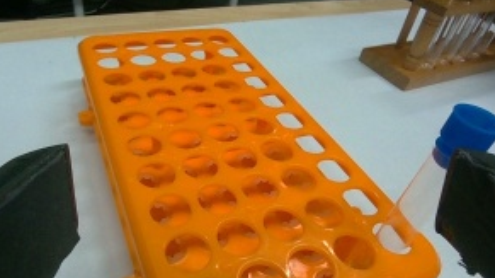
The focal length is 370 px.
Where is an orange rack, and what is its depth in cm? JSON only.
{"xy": [252, 207], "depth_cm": 17.0}
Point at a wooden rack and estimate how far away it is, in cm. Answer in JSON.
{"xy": [395, 60], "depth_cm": 38.9}
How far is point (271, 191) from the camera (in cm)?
18.4
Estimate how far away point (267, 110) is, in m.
0.23
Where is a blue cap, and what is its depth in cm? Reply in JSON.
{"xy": [472, 128], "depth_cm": 11.6}
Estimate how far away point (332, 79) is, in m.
0.37
